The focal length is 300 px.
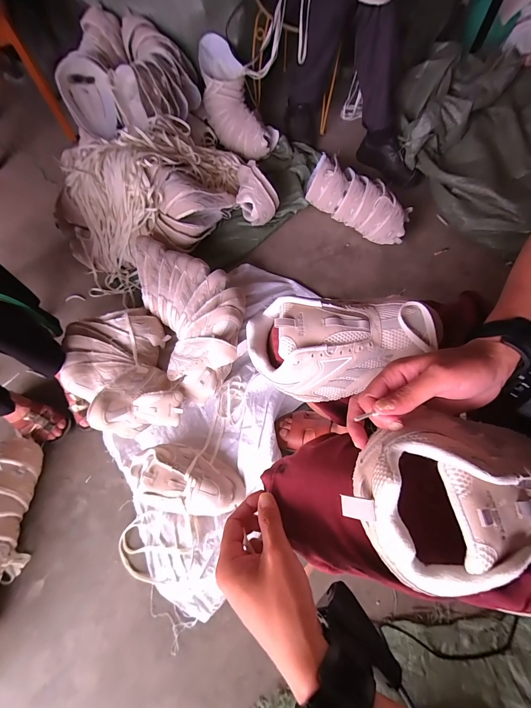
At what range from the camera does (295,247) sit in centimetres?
104.6

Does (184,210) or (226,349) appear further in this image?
(184,210)

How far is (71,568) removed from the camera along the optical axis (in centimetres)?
69.0

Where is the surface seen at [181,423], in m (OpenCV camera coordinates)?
(-0.228, 0.188, 0.803)

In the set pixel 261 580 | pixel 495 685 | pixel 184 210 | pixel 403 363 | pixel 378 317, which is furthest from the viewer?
pixel 184 210

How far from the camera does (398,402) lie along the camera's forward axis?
25.8cm

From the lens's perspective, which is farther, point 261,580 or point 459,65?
point 459,65

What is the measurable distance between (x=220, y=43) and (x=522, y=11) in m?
1.098

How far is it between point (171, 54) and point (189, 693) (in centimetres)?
182.5

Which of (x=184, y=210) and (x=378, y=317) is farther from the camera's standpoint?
(x=184, y=210)

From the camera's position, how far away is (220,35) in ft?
3.863

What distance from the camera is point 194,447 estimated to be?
0.771 m

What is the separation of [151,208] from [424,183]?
1.000 m

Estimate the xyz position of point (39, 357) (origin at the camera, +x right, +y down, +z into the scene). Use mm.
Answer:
(-497, 8, 650)

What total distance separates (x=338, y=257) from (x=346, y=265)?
42 millimetres

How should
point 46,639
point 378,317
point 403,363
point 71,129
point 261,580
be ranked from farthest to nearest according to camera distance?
point 71,129, point 46,639, point 378,317, point 403,363, point 261,580

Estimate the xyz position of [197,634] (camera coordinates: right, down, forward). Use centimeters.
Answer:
(-14.5, 60.1, 63.2)

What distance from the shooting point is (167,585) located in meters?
0.650

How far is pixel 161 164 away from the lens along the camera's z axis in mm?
875

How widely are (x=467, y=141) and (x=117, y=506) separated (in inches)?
62.52

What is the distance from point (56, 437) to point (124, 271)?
1.774 ft

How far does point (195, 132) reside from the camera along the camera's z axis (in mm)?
1180

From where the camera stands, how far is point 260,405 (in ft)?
2.495
